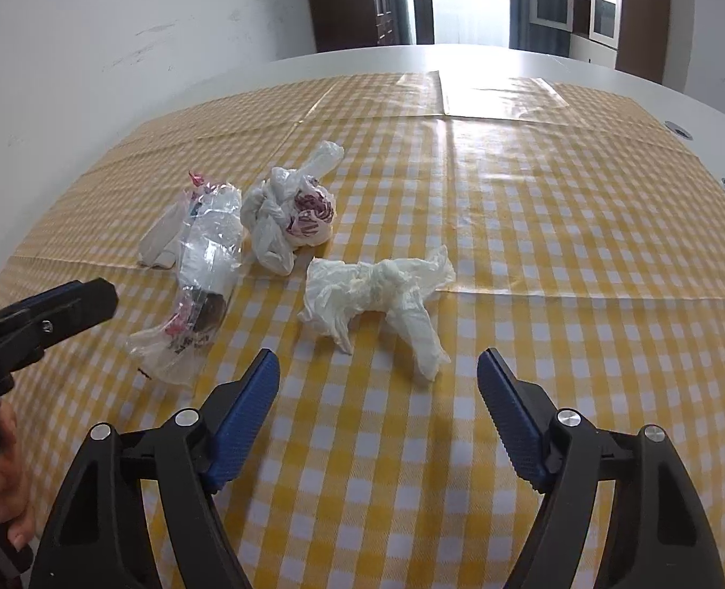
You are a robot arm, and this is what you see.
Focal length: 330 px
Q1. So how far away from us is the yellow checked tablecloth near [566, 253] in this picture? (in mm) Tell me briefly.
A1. About 192mm from the camera.

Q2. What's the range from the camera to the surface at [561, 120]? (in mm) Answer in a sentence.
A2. I'd estimate 327mm.

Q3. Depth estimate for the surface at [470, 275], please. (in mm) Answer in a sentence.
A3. That's 193mm.

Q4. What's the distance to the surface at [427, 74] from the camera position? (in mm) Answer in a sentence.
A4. I'd say 487mm.

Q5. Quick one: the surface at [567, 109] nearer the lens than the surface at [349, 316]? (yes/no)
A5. no

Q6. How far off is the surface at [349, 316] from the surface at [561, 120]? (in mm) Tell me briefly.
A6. Straight line: 391mm.

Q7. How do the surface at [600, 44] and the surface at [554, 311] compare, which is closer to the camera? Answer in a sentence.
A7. The surface at [554, 311] is the nearer one.

